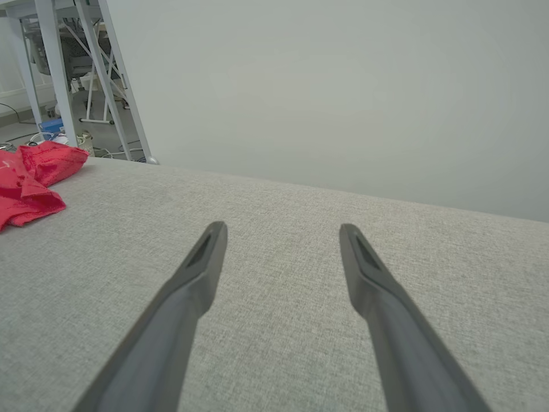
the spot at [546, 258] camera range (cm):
21
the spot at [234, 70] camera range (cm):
54
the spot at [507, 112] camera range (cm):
40
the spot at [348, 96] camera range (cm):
48
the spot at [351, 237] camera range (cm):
10
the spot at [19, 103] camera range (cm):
251
